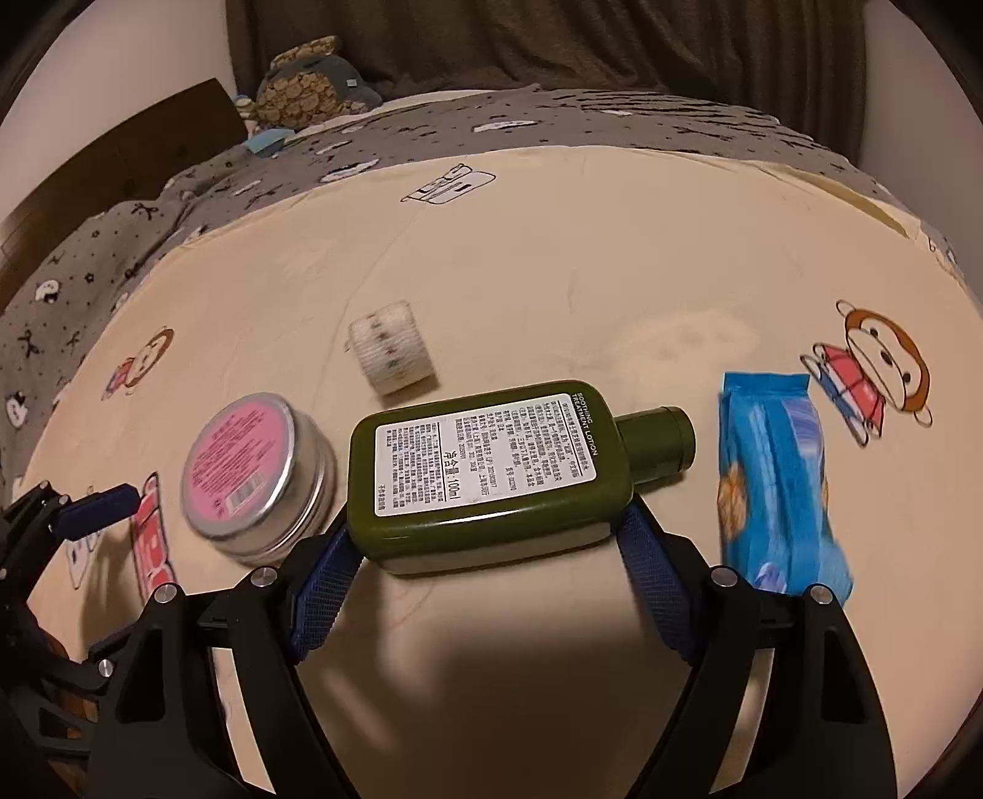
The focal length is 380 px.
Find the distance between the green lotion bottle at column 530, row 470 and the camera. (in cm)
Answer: Depth: 9.9 centimeters.
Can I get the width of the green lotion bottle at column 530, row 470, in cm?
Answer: I'd say 5.0 centimeters.
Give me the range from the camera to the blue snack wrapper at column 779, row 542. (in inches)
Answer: 3.1 inches from the camera.
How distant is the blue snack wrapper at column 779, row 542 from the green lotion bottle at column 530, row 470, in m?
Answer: Approximately 0.077 meters.
